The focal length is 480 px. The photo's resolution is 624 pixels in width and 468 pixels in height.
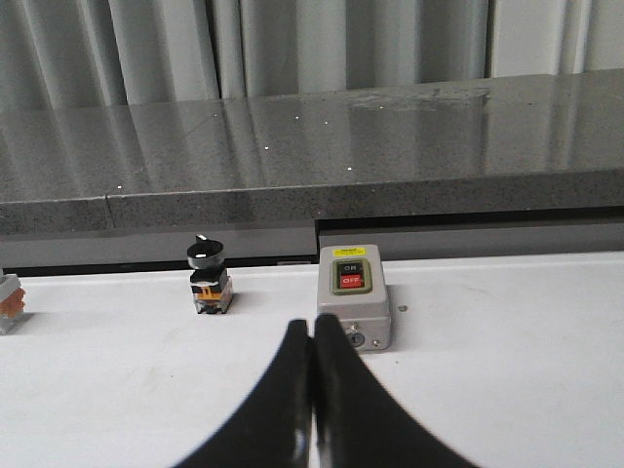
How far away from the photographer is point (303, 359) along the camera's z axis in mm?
90

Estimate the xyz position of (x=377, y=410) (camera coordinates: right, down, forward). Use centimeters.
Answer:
(1.1, 2.9, 7.4)

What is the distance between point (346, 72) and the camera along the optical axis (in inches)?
41.08

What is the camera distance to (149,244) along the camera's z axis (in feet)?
1.798

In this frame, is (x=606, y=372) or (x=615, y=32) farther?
(x=615, y=32)

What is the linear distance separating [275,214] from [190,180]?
0.110m

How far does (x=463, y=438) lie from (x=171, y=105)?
893 mm

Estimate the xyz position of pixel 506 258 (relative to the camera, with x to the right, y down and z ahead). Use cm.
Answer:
(21.0, 3.9, 51.4)

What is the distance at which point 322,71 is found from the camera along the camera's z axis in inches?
41.94

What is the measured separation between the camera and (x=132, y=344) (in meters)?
0.432

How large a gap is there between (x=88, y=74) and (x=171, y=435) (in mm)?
993

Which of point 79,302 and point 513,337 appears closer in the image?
point 513,337

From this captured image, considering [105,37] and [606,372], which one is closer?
[606,372]

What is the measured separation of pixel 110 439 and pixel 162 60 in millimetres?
915

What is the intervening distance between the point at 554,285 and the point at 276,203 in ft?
0.929

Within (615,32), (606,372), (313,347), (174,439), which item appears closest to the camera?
(313,347)

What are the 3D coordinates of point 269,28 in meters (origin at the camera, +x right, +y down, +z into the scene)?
(-0.083, -0.411, 1.023)

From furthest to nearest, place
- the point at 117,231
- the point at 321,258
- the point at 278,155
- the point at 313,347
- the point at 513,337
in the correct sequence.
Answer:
1. the point at 278,155
2. the point at 117,231
3. the point at 321,258
4. the point at 513,337
5. the point at 313,347

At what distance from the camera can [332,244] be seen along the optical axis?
0.536 m

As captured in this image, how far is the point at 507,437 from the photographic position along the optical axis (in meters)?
0.311

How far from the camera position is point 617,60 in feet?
3.215

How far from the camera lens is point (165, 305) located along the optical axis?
485 mm

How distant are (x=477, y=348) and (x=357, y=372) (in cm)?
33.7
